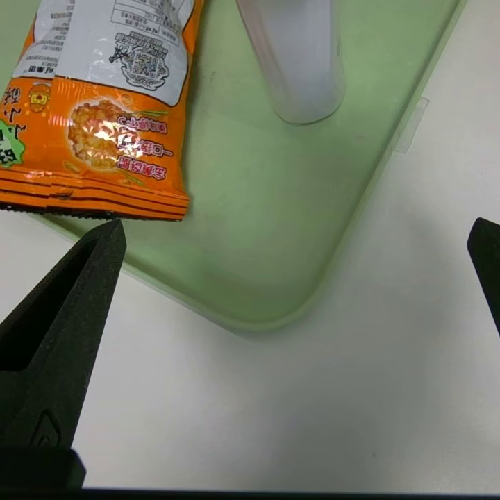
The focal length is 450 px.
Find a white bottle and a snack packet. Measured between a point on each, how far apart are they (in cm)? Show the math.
White bottle: at (291, 26), depth ≈ 15.8 cm
Snack packet: at (78, 153), depth ≈ 20.8 cm
Gap across the image ≈ 10.1 cm
Depth gap = 20.8 - 15.8 = 5.0 cm
Distance = sqrt(gap across the image^2 + depth gap^2) = sqrt(10.1^2 + 5.0^2) = 11.3 cm
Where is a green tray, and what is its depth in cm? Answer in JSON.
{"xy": [282, 178], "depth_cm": 22.3}
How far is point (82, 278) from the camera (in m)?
0.093
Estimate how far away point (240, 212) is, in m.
0.223
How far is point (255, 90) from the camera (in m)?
0.238
